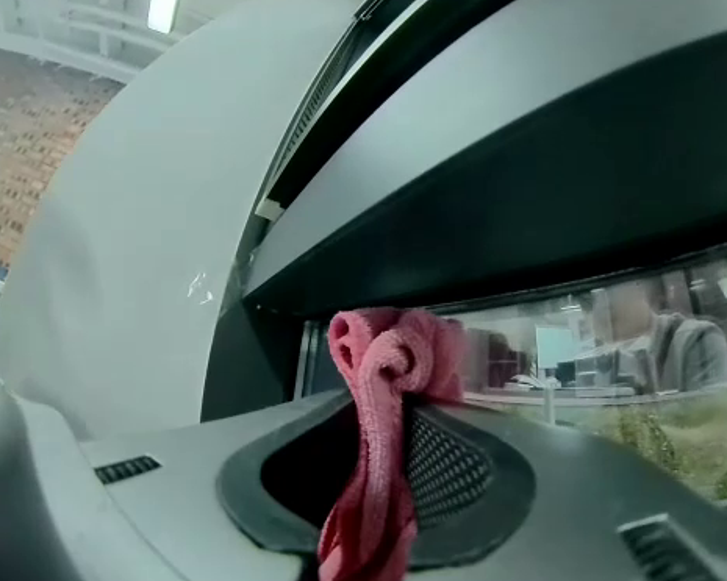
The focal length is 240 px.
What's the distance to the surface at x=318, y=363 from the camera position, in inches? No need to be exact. About 11 in from the camera.
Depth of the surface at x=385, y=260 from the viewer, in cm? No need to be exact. Close to 9 cm.
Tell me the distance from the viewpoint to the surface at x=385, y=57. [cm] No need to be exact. Its depth is about 8 cm.
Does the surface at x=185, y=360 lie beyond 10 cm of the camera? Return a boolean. true
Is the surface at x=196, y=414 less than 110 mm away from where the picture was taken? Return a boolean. false
